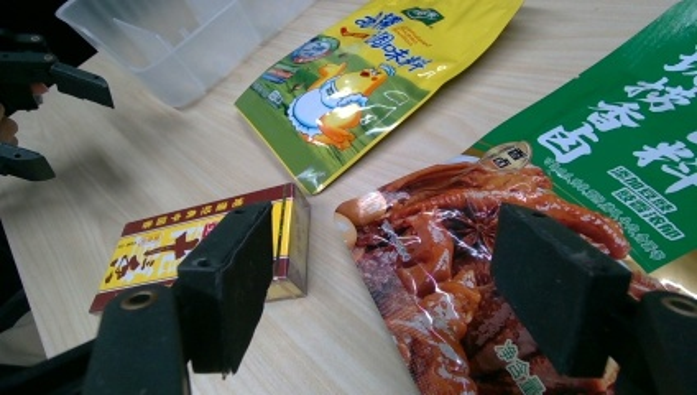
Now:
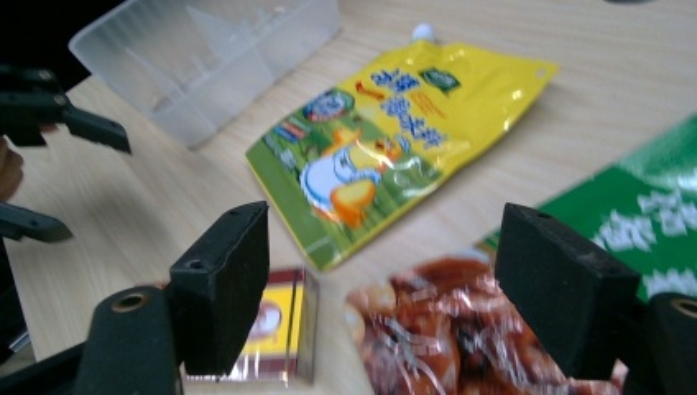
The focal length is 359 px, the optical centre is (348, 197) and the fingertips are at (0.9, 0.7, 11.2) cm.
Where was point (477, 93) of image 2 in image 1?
[459, 22]
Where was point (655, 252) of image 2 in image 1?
[643, 127]
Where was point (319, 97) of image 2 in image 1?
[305, 44]
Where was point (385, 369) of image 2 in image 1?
[378, 265]
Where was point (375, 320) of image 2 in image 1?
[366, 225]
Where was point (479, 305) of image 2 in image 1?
[469, 196]
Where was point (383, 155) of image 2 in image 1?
[369, 82]
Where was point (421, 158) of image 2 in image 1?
[407, 81]
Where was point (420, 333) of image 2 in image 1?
[411, 229]
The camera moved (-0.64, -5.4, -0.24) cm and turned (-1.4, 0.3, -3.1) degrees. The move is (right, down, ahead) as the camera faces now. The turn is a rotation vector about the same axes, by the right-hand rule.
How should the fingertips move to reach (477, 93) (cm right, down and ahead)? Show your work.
Same point in image 1: (459, 22)
Lens distortion: small
With the camera's turn undone = (459, 22) rotated by (1.4, -0.3, 3.1) degrees = (468, 18)
Parallax in y = 18 − 93 = -75 px
Pixels from centre = 18 − 197 = -179 px
Depth = (focal length × move down − pixels from centre × move ahead) ÷ parallax = (359 × (-5.4) − (-179) × (-0.24)) ÷ (-75) = (-1938.6 − 42.96) ÷ (-75) = -1981.56 ÷ (-75) = 26.4 cm
Right of the camera = (x − centre x) × depth ÷ focal length = (477 − 348) × 26.4 ÷ 359 = 9.5 cm
Down from the camera = (y − centre y) × depth ÷ focal length = (93 − 197) × 26.4 ÷ 359 = -7.6 cm
From the fingertips = (right, down, depth) − fingertips = (9.5, -7.6, 26.4) − (0.9, 0.7, 11.2) = (8.6, -8.3, 15.2) cm
Between the fingers? no
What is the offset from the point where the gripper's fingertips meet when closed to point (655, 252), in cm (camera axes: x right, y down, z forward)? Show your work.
Same point in image 1: (643, 127)
Lens distortion: small
With the camera's turn undone = (643, 127) rotated by (1.4, -0.3, 3.1) degrees = (645, 134)
Parallax in y = 134 − 252 = -118 px
Pixels from centre = 134 − 197 = -63 px
Depth = (focal length × move down − pixels from centre × move ahead) ÷ parallax = (359 × (-5.4) − (-63) × (-0.24)) ÷ (-118) = (-1938.6 − 15.12) ÷ (-118) = -1953.72 ÷ (-118) = 16.6 cm
Right of the camera ≈ 14.4 cm
Down from the camera ≈ 2.6 cm
From the fingertips = (right, down, depth) − fingertips = (14.4, 2.6, 16.6) − (0.9, 0.7, 11.2) = (13.5, 1.9, 5.4) cm
Between the fingers? no
